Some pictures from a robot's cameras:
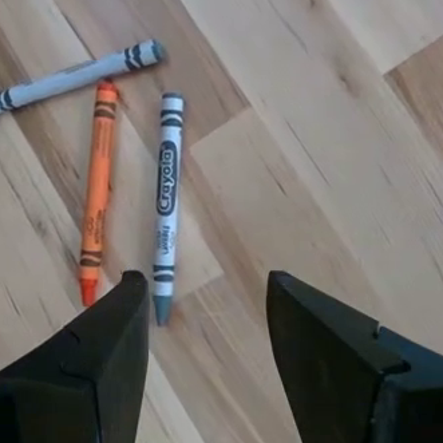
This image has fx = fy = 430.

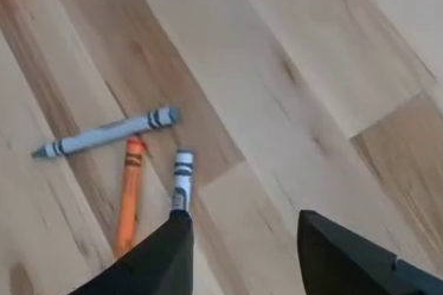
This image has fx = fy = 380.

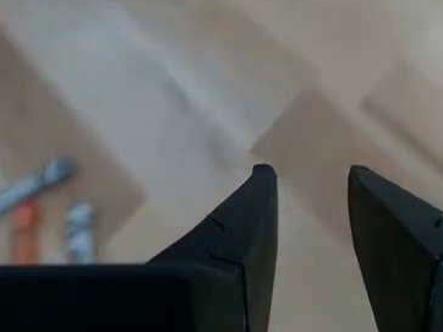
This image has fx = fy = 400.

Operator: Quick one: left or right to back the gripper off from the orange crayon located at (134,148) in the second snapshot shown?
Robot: right
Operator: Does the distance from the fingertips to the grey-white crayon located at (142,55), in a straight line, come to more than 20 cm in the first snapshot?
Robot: no
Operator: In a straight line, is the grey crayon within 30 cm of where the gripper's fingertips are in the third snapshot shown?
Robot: yes
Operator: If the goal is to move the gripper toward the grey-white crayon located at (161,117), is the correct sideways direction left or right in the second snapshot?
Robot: left
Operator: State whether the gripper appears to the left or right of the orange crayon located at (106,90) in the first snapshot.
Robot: right
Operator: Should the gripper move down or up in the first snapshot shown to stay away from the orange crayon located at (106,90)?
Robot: down
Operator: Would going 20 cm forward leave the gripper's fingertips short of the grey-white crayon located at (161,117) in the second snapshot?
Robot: no
